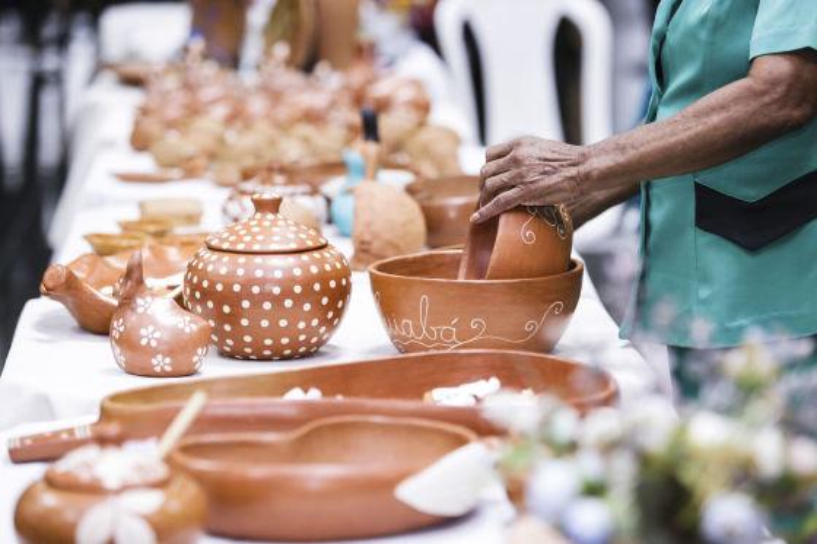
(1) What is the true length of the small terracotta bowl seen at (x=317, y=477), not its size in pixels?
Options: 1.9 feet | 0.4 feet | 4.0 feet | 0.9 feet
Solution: 0.9 feet
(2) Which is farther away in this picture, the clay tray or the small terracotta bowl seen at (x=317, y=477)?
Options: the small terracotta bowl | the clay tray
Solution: the clay tray
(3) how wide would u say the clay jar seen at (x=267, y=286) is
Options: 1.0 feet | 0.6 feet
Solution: 0.6 feet
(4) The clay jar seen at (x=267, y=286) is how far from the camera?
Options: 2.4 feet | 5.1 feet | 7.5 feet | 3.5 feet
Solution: 7.5 feet
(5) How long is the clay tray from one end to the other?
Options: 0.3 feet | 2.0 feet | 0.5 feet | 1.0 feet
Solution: 2.0 feet
